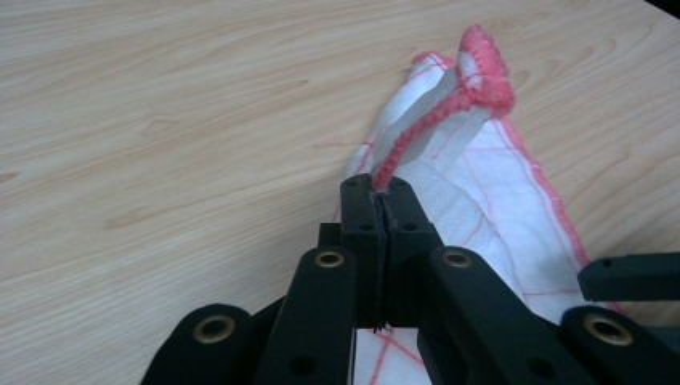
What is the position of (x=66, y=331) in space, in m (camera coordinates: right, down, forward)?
(-0.114, 0.058, 0.144)

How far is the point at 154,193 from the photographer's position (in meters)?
0.185

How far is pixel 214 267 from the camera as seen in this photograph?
165mm

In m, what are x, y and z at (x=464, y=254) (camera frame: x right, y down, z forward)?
(0.026, 0.013, 0.074)

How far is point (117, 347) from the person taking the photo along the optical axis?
0.468 feet

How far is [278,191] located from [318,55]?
0.421 feet

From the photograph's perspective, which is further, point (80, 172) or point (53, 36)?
point (53, 36)

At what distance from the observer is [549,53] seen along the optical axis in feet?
0.969

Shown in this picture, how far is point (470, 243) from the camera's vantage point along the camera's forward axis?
157mm

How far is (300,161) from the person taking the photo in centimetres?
20.6

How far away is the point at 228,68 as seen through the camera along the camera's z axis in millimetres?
248

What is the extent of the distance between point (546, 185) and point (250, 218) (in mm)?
174

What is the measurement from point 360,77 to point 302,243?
0.139m

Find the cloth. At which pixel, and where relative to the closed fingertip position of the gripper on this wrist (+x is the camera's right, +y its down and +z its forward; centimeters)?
(481, 161), offset (7.8, -2.7, 10.2)

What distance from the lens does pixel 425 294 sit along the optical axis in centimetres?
7.6

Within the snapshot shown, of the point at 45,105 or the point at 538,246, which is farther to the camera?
the point at 45,105

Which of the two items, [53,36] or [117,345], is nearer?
[117,345]

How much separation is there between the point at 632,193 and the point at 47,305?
31.8 centimetres
